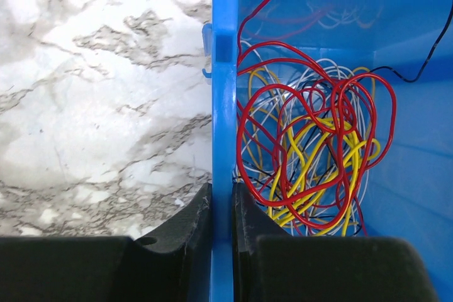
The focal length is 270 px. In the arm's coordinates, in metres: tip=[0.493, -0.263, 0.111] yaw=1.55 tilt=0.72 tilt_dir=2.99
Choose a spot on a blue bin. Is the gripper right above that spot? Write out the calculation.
Blue bin: pixel (430, 206)
Where the gripper would land: (217, 159)
Gap right in the image: about 0.134 m
Gap up in the image: about -0.019 m
Image right, in the arm's axes = (cos(yaw), sin(yaw)) = (cos(1.55), sin(1.55)) = (0.021, 1.000)
Image up, in the arm's axes = (-sin(yaw), cos(yaw)) = (-1.000, 0.021)
Move = gap right * image right + gap up * image up = 0.134 * (0.021, 1.000) + (-0.019) * (-1.000, 0.021) = (0.022, 0.134) m
Goal = tip + move = (0.493, -0.263) + (0.022, 0.134) = (0.515, -0.129) m
Length of the move = sqrt(0.022^2 + 0.134^2) = 0.136 m
Lined up (within 0.02 m)? 0.136 >= 0.02, so no
